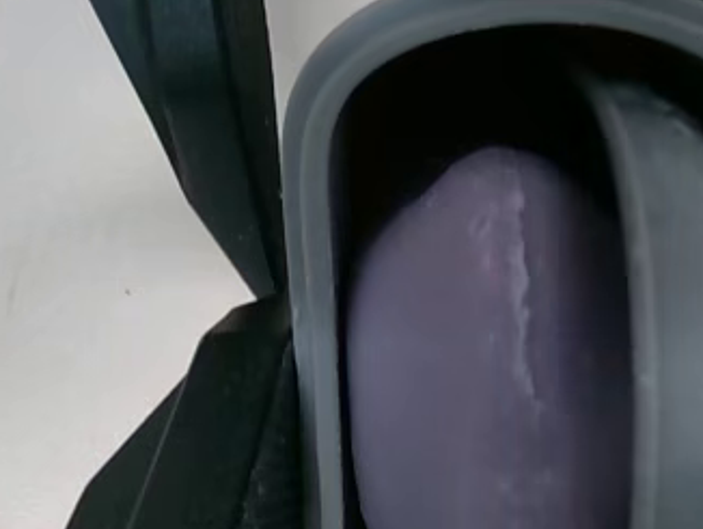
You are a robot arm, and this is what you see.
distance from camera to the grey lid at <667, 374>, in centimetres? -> It's about 6 cm away.
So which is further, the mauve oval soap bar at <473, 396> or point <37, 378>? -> I'd go with point <37, 378>.
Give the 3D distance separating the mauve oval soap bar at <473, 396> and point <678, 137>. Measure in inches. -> Approximately 1 in.
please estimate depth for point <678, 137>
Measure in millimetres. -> About 64 mm.
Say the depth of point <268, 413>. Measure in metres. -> That's 0.07 m.
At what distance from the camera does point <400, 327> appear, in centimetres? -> Approximately 6 cm.
